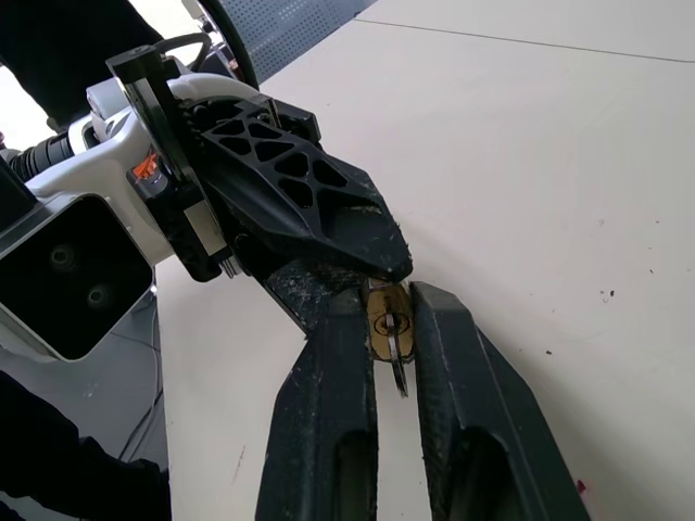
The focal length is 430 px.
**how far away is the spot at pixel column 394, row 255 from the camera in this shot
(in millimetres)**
89mm

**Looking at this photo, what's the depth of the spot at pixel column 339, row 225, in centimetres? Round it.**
9cm

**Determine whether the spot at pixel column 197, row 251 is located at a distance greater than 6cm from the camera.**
yes

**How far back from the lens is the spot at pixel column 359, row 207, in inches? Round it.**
4in

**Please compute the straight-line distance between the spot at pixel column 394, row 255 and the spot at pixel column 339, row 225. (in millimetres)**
14mm

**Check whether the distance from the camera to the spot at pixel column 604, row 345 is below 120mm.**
no

